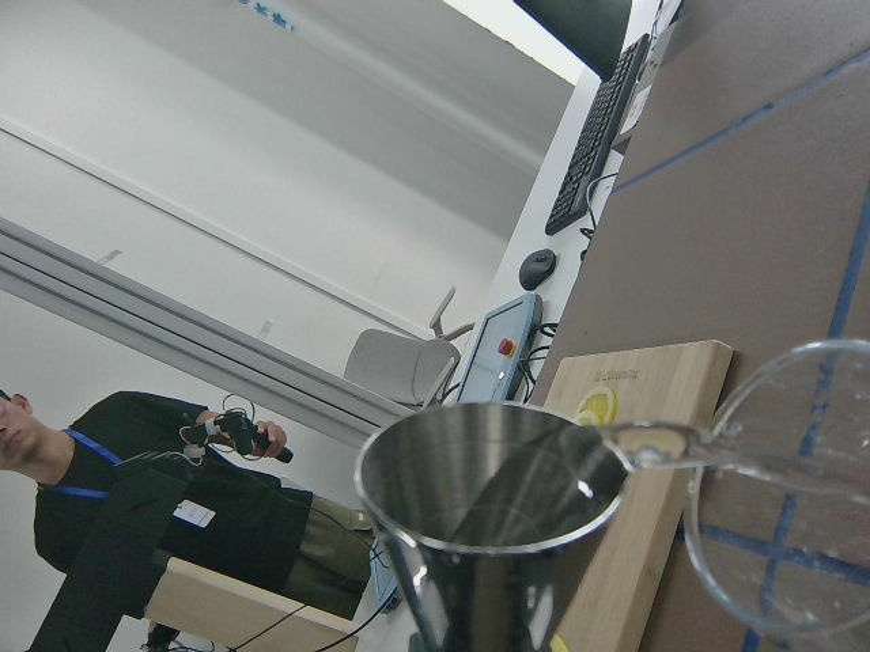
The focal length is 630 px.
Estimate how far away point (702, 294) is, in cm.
53.8
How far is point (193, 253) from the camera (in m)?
2.49
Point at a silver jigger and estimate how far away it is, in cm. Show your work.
Location: (494, 563)
Edges: (378, 527), (602, 527)
Size in pixels = 602 − 378 = 224 px
Real size ≈ 5.5 cm
Distance from the camera = focal length × real size ÷ size in pixels = 630 × 5.5 ÷ 224 = 15.5 cm
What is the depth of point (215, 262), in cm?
250.7
